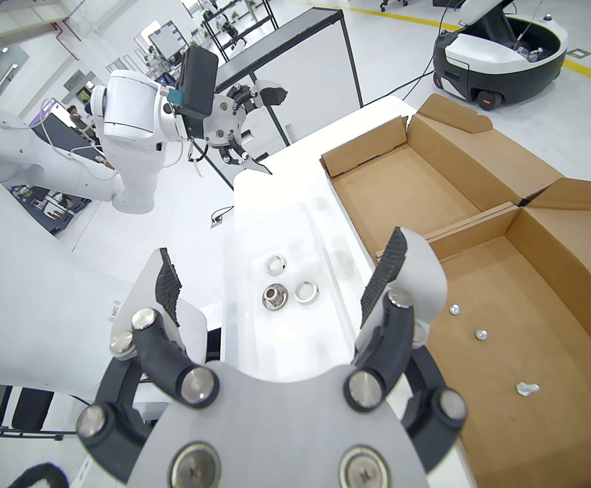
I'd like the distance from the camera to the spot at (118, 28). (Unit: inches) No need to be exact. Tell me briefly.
The depth of the spot at (118, 28) is 166 in.

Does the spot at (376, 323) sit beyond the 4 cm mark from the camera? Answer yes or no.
yes

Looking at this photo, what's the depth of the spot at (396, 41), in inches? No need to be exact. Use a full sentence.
From the viewpoint of this photo, the spot at (396, 41) is 94 in away.

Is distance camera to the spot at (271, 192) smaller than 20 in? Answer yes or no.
no

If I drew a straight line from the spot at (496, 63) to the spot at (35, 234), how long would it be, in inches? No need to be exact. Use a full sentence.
The vector from the spot at (496, 63) to the spot at (35, 234) has a length of 79 in.

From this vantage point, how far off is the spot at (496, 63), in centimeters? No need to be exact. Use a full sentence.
The camera sees the spot at (496, 63) at a depth of 109 cm.

